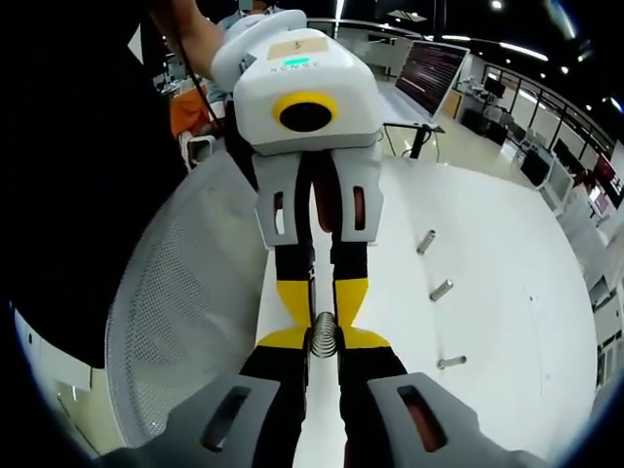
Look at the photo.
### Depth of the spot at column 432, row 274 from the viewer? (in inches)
12.7 in

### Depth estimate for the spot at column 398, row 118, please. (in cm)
42.0 cm

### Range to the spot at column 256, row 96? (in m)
0.065 m

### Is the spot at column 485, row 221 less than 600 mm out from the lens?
yes

